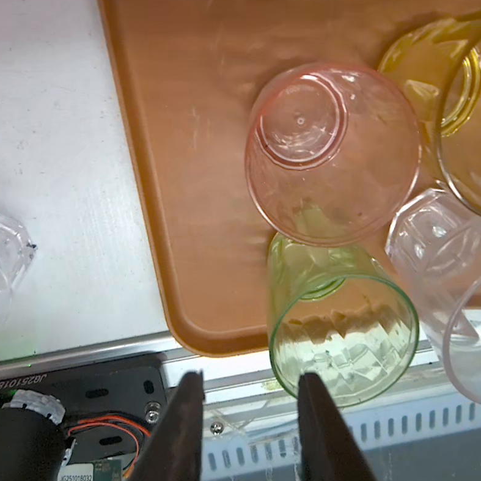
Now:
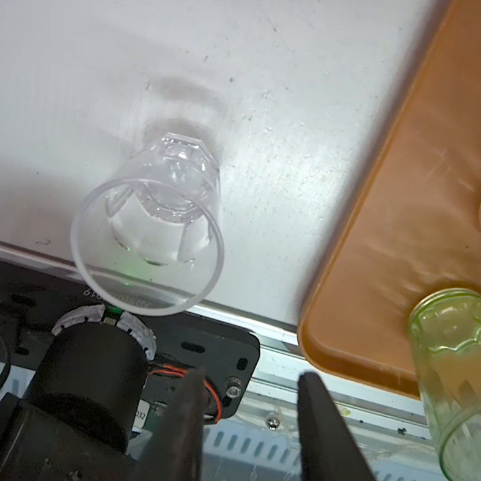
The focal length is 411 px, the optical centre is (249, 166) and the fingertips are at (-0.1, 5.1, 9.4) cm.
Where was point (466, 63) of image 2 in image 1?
[159, 30]
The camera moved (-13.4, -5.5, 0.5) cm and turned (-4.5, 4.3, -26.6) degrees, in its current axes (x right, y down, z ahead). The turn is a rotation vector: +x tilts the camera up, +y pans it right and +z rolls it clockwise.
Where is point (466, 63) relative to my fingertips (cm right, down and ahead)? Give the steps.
Match in image 1: (159, 30)
Lens distortion: small
With the camera's turn undone = (159, 30) rotated by (4.5, -4.3, 26.6) degrees = (206, -43)
Disparity in x = 206 - 466 = -260 px
Pixels from centre = 206 - 249 = -43 px
Depth = (focal length · move right - pixels from centre · move ahead) / disparity = (411 · (-13.4) - (-43) · 0.5) / (-260) = (-5507.4 - (-21.5)) / (-260) = -5485.9 / (-260) = 21.1 cm
Right of the camera ≈ 11.1 cm
Down from the camera ≈ -4.9 cm
From the fingertips = (right, down, depth) - fingertips = (11.1, -4.9, 21.1) - (-0.1, 5.1, 9.4) = (11.2, -10.0, 11.7) cm
Is that point where the fingertips would close? no
